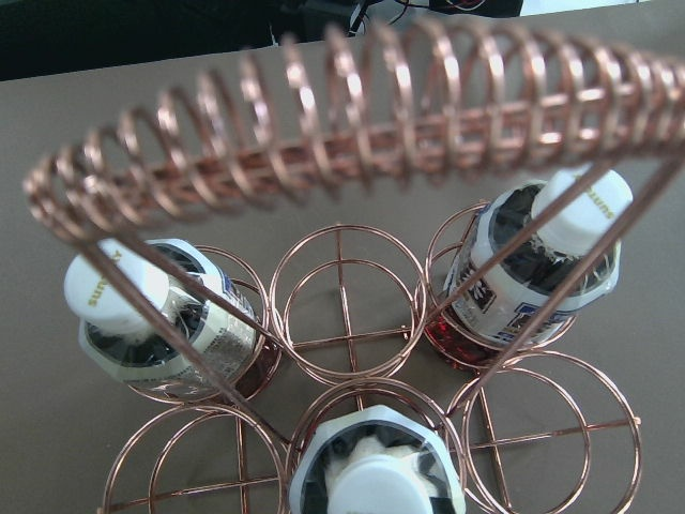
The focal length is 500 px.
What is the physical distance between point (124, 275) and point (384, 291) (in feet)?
1.028

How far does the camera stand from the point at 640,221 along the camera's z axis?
41.0 centimetres

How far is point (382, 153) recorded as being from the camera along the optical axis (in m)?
0.065

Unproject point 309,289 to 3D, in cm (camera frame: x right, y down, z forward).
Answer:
(-2.6, 2.3, 39.2)

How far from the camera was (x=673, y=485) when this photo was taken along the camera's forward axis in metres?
0.338

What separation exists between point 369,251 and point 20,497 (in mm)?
304

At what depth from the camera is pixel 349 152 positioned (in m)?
0.066

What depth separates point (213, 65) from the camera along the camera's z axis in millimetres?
475

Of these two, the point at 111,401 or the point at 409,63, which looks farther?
the point at 409,63

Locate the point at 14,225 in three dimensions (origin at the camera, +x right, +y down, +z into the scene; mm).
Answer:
(-275, -29, 415)

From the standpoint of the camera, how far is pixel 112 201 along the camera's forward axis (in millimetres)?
67

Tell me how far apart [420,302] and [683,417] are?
0.702 feet

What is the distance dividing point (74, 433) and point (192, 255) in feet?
0.765

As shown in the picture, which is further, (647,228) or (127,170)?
(647,228)

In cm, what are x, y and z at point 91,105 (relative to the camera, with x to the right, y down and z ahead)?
(-23.2, -14.3, 45.9)

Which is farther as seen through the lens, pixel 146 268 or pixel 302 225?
pixel 302 225

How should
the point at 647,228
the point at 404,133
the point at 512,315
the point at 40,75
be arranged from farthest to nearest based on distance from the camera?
the point at 40,75
the point at 647,228
the point at 512,315
the point at 404,133

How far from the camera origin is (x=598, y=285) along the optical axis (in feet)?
0.663

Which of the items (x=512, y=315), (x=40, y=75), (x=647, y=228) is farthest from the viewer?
(x=40, y=75)

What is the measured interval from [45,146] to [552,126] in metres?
0.485

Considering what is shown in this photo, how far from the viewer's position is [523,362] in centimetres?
36.9

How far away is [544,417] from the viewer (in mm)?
355

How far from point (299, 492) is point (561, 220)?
0.438 ft
